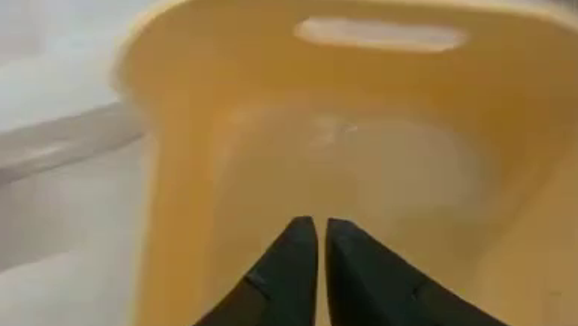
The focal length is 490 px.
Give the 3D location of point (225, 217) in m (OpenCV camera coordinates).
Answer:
(-0.026, 0.022, 0.203)

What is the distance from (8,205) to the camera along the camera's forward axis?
8.27 inches

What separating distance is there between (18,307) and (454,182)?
0.625 feet

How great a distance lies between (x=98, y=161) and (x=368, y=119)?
0.382ft

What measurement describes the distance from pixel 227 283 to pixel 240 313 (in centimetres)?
14.1

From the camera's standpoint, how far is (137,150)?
0.21 metres

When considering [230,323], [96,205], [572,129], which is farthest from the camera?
[96,205]

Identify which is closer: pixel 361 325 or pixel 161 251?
pixel 361 325

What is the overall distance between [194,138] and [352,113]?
0.213 ft

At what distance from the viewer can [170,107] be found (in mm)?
182

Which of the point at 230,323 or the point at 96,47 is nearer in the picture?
the point at 230,323

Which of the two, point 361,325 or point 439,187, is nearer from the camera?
point 361,325

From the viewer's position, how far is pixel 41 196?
21.0 cm

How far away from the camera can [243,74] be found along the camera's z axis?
7.50 inches

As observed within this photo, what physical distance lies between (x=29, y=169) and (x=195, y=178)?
7.7 cm

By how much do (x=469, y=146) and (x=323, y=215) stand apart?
0.07 metres

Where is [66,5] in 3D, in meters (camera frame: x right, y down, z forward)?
(-0.099, -0.070, 0.216)

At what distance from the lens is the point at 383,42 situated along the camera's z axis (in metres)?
0.17

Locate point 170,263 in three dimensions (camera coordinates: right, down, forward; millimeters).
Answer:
(-46, 39, 190)

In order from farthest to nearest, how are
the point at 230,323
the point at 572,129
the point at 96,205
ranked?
1. the point at 96,205
2. the point at 572,129
3. the point at 230,323

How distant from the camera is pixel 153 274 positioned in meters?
0.18

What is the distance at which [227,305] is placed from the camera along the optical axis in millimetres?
67

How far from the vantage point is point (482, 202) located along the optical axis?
0.20m
